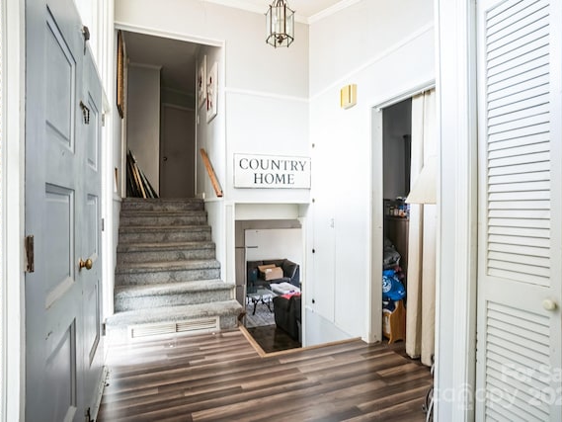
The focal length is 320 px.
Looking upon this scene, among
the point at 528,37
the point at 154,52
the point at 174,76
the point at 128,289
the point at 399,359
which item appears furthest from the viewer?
the point at 174,76

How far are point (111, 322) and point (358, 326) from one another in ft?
8.22

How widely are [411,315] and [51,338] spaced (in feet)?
9.22

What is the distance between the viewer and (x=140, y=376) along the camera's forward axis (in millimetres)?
2612

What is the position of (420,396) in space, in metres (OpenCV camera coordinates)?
(1.00, 1.33, 2.31)

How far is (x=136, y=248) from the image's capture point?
4.17 metres

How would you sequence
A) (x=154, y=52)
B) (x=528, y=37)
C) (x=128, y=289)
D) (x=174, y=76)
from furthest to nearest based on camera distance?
1. (x=174, y=76)
2. (x=154, y=52)
3. (x=128, y=289)
4. (x=528, y=37)

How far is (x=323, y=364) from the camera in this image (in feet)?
9.19

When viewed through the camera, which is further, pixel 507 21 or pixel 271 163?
pixel 271 163

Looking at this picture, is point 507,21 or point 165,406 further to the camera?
point 165,406

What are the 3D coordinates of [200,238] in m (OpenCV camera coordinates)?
(-1.16, 0.40, 4.67)

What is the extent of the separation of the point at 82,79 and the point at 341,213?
9.20ft

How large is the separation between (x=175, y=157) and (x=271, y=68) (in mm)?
4316

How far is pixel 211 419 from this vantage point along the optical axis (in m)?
2.06

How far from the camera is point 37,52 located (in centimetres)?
87

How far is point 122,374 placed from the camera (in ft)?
8.66

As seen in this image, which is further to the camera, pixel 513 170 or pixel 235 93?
pixel 235 93

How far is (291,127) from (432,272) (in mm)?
2540

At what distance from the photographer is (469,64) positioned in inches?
54.8

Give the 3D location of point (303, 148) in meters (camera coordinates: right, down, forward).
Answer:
(0.31, -0.84, 4.39)

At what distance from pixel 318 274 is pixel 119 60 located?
12.2 ft

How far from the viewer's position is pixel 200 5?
394 cm

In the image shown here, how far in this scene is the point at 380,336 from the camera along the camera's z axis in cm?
327
